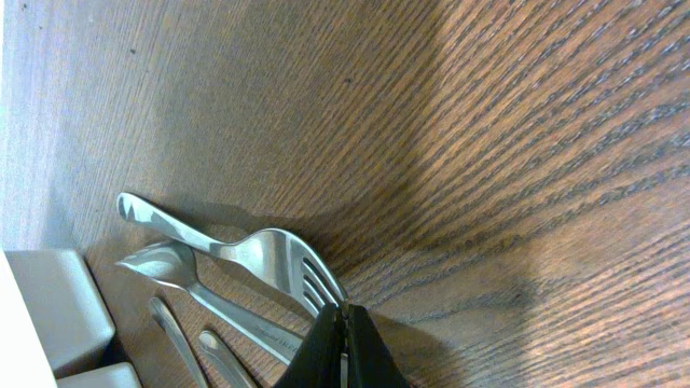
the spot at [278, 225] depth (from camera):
0.138m
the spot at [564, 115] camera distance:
0.078m
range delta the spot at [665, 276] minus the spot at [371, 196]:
-0.039m
